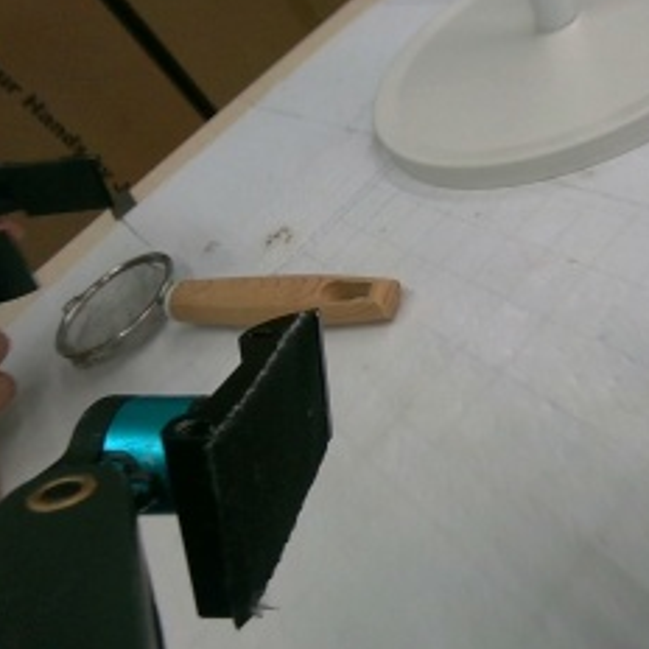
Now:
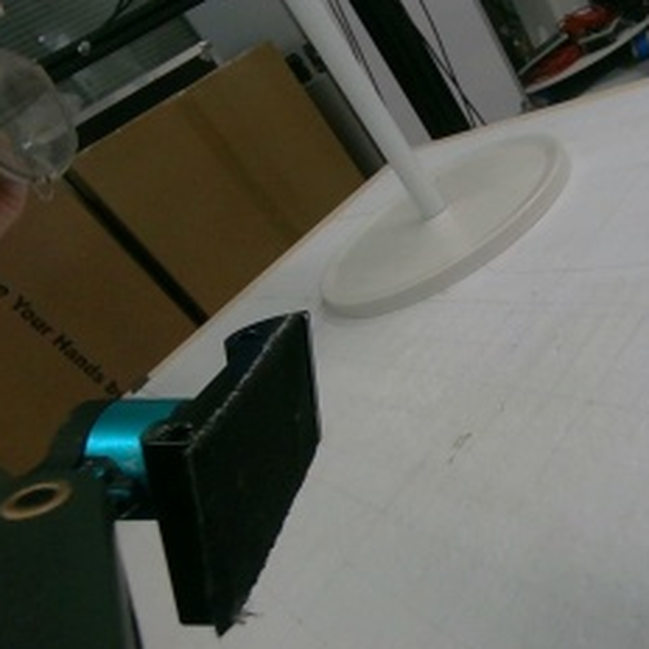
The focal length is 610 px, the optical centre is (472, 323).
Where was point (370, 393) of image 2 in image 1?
[472, 338]
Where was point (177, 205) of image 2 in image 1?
out of view
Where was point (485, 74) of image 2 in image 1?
out of view
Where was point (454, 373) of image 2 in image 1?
[630, 347]
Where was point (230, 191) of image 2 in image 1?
out of view
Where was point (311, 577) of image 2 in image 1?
out of view
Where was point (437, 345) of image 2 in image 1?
[587, 277]
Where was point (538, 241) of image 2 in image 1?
out of view
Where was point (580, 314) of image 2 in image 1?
out of view
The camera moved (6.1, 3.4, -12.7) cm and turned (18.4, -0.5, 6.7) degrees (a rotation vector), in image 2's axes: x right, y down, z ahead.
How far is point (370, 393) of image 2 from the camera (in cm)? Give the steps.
Match in image 1: (472, 338)
Lens distortion: small
Without the rotation = (472, 338) rotated by (-18.4, 0.5, -6.7) degrees = (491, 542)
Parallax in y = 542 - 393 = 149 px
Pixels from centre = 542 - 323 = 219 px
Depth = (focal length × move down - pixels from centre × move ahead) / parallax = (610 × 3.4 - 219 × (-12.7)) / 149 = (2074 - (-2781.3)) / 149 = 4855.3 / 149 = 32.6 cm
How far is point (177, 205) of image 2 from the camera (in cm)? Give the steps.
Match in image 1: out of view, so can't triangulate
Depth by eye ≈ 182.9 cm
